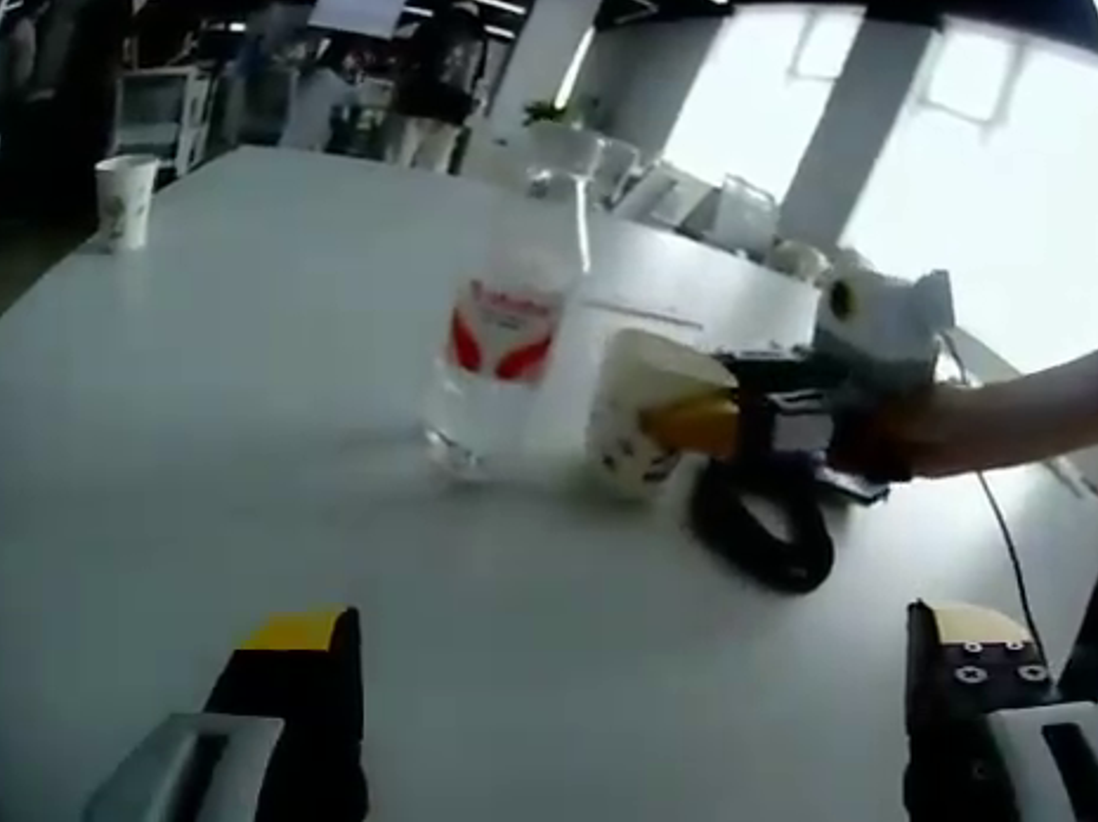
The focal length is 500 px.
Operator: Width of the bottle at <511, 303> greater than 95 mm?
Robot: no
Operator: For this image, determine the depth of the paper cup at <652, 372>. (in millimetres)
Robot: Looks like 253 mm.
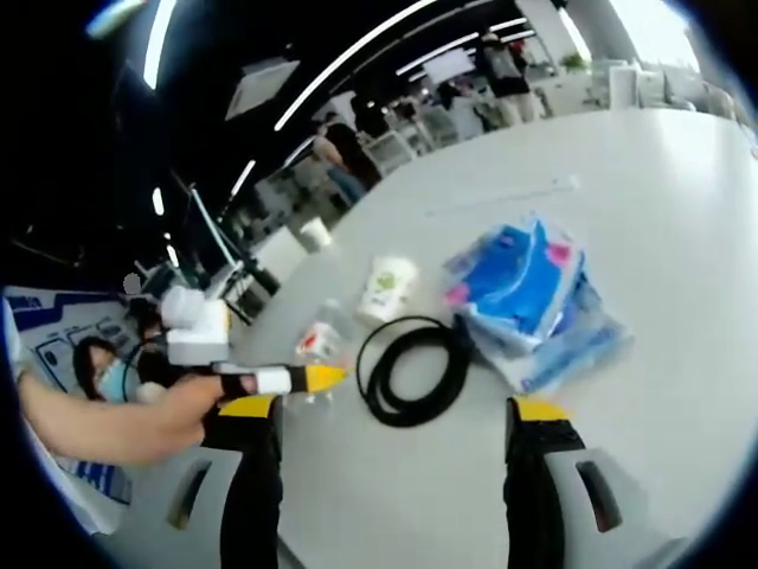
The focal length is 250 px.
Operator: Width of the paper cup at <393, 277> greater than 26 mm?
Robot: yes
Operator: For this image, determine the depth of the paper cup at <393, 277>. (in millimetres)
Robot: Looks like 290 mm.
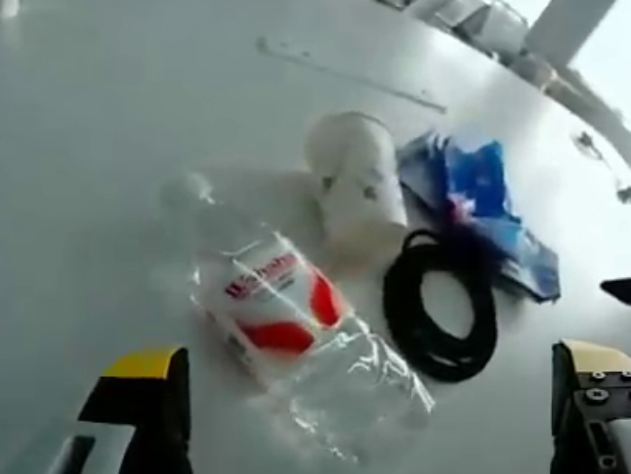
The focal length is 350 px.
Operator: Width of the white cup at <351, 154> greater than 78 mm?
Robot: no
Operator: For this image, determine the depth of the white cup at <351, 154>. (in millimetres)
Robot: Looks like 227 mm.
